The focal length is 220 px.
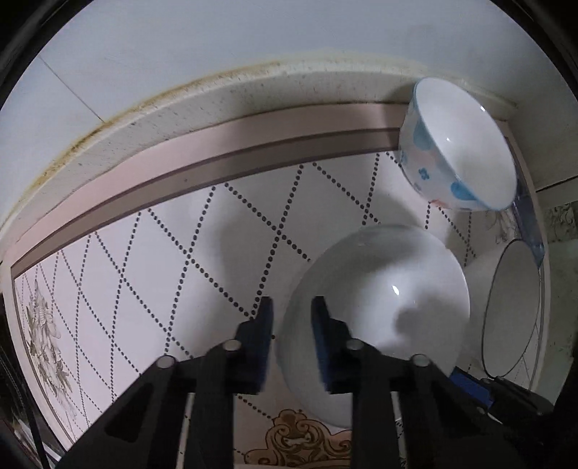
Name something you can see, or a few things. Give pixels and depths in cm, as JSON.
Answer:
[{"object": "patterned tablecloth", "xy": [181, 253], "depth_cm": 15.0}, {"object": "plain white bowl", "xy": [379, 307], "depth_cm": 14.4}]

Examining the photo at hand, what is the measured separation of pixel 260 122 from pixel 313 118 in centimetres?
4.4

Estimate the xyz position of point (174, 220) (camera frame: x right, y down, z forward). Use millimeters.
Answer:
(-87, -18, 152)

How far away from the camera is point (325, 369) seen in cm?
6.9

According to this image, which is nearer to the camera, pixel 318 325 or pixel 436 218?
pixel 318 325

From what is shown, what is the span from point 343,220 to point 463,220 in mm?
129

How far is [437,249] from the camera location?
4.69 inches

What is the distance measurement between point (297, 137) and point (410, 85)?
5.14 inches

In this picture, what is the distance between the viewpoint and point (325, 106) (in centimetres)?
16.6

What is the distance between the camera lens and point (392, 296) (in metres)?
0.143

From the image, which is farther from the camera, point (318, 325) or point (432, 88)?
point (432, 88)

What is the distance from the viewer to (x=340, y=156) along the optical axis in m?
0.164

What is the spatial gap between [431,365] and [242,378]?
0.222 ft

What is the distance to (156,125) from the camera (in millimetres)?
138

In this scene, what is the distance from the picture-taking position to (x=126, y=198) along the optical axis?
15.1cm

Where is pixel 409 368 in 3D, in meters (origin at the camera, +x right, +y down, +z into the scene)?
(0.043, 0.044, 0.062)

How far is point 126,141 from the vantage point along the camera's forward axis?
13.8cm
